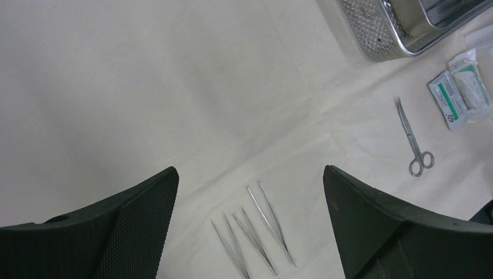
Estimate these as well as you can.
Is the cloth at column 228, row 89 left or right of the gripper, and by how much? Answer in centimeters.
left: 2.8cm

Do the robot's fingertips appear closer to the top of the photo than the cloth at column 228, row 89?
no

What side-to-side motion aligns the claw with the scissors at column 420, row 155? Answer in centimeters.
right: 27.9cm

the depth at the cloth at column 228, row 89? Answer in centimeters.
about 32.3cm

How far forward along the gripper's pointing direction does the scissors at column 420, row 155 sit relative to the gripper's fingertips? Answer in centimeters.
about 16.4cm

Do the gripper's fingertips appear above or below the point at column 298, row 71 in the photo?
below

